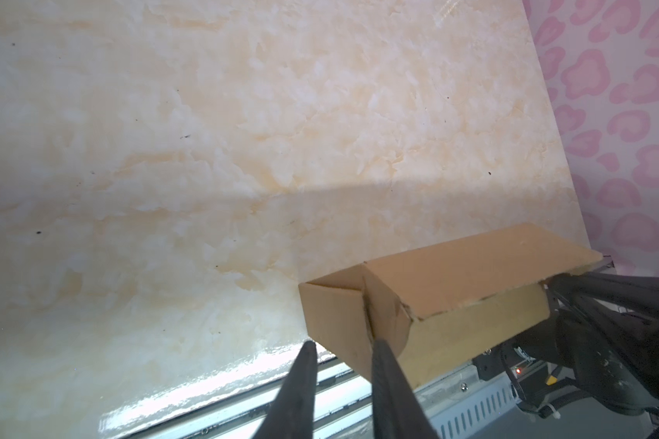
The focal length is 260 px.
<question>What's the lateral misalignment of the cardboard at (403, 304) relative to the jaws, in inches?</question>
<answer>Right by 1.1 inches.</answer>
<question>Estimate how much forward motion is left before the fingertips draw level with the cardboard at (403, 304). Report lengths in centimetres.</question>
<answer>About 2.6 centimetres.</answer>
